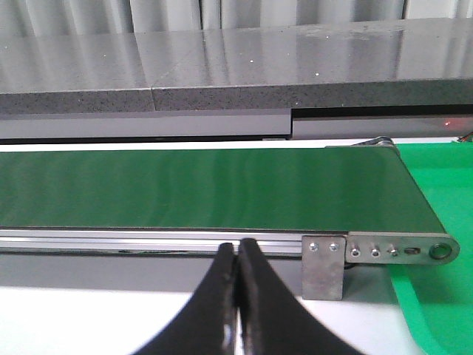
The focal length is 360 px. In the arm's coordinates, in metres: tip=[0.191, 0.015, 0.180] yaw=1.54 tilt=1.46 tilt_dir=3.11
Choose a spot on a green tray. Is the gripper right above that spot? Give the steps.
Green tray: at (435, 310)
Where the gripper would land: below the picture
Gap right in the picture ~ 0.151 m
Gap up in the picture ~ 0.125 m
Picture right, in the arm's axes = (cos(yaw), sin(yaw)) = (cos(1.54), sin(1.54)) = (0.031, 1.000)
Picture up, in the arm's axes = (-sin(yaw), cos(yaw)) = (-1.000, 0.031)
Move = gap right * picture right + gap up * picture up = 0.151 * (0.031, 1.000) + 0.125 * (-1.000, 0.031) = (-0.120, 0.155) m
Target = tip + move = (0.191, 0.015) + (-0.120, 0.155) = (0.071, 0.170) m
Distance to move = sqrt((-0.120)**2 + 0.155**2) = 0.196 m
Lined up (within 0.02 m)? 0.196 >= 0.02, so no
